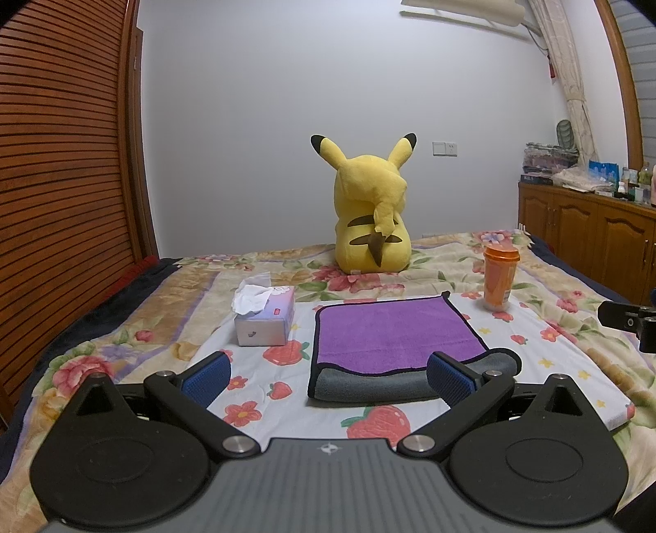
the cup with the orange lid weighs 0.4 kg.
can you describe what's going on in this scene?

it's a bedroom seen from a robot's gripper, with its two dark fingers reaching over a bed with a flowery cover. on the bed there's a yellow plush toy facing the wall, a tissue box, an orange-lidded cup and a folded purple and grey cloth on a strawberry-print sheet. wooden cabinets with some clutter on top stand by the window on the right.

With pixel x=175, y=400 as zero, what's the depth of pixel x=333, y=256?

about 0.976 metres

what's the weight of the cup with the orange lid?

the cup with the orange lid weighs 0.4 kg.

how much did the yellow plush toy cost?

can't tell from the photo

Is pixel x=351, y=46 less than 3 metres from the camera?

yes

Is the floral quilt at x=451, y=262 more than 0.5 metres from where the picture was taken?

yes

